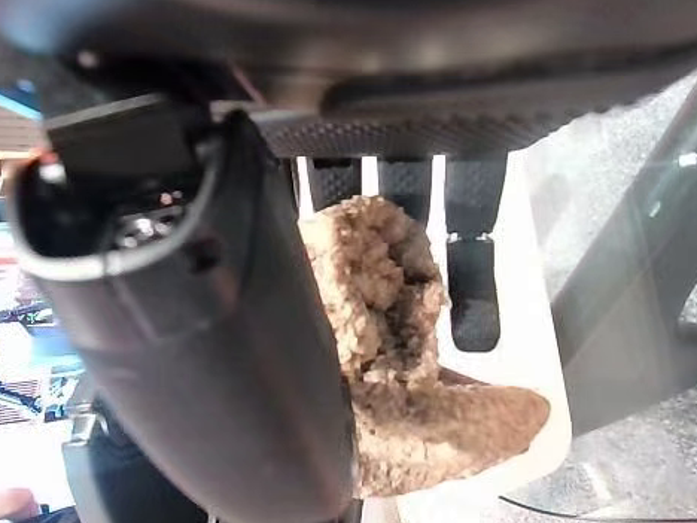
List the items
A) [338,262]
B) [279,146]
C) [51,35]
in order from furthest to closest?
[338,262], [279,146], [51,35]

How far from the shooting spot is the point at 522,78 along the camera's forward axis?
5.4 centimetres

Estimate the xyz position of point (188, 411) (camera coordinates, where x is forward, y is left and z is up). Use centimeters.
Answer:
(6.5, 2.3, -2.2)

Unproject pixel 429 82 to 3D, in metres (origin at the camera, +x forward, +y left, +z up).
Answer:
(0.055, -0.010, 0.021)

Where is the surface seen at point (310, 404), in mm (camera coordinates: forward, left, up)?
(76, 6, -24)

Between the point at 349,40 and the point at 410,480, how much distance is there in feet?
0.293

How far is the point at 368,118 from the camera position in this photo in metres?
0.063

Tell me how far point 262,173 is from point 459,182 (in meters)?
0.078

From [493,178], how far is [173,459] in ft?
0.336

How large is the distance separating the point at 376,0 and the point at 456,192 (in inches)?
3.39

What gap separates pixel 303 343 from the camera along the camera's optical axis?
0.071 metres

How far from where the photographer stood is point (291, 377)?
0.070 metres

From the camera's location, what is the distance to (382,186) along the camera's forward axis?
0.137 metres

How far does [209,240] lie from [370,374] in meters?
0.061

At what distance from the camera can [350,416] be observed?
9.2 centimetres

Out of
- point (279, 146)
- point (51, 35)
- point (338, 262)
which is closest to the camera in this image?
point (51, 35)

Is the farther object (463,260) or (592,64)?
(463,260)

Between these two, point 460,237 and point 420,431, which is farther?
point 460,237

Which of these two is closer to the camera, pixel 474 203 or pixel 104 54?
pixel 104 54

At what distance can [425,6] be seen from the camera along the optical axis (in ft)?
0.157

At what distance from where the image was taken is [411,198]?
13.4 cm

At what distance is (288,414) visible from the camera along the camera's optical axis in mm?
72
